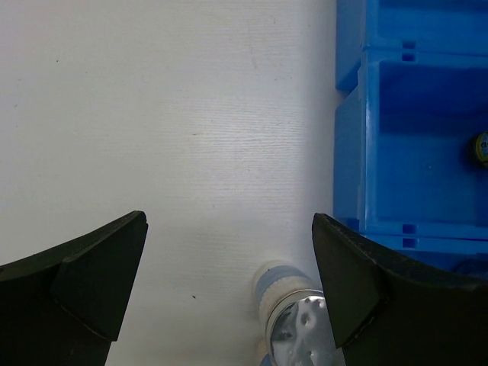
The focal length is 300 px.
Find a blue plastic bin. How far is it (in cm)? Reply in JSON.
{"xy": [407, 179], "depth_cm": 34.4}
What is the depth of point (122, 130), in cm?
34.6
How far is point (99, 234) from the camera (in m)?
0.110
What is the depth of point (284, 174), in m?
0.344
